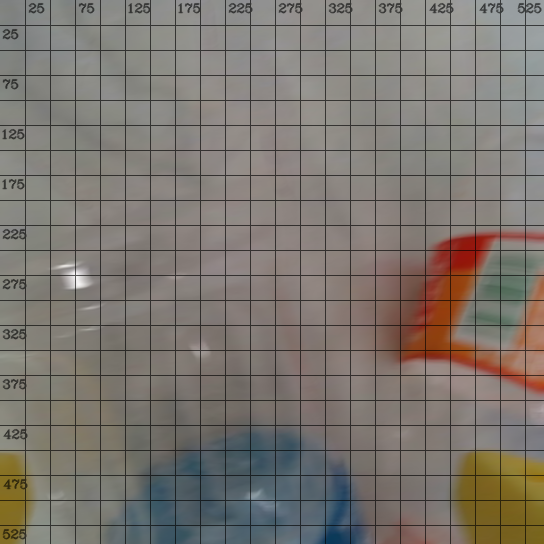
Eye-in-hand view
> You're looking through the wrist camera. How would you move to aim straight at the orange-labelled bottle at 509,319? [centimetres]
Right by 7.0cm / up by 1.2cm
